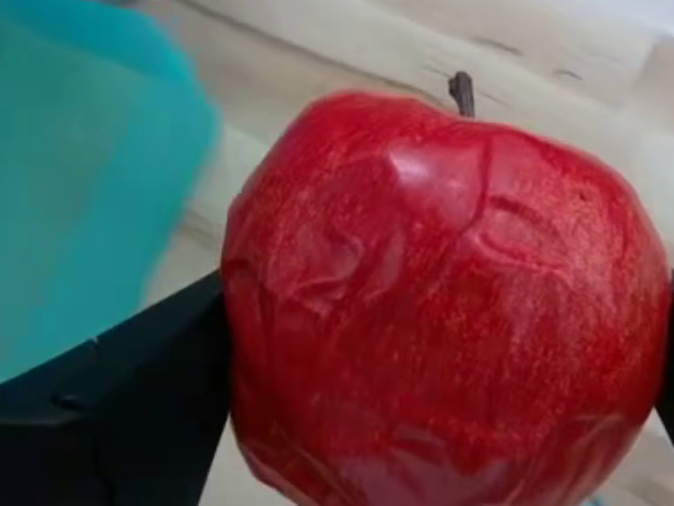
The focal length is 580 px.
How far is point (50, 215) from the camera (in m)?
0.287
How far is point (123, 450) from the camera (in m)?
0.064
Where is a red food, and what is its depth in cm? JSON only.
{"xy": [446, 270], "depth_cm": 7.5}
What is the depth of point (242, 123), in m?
0.283
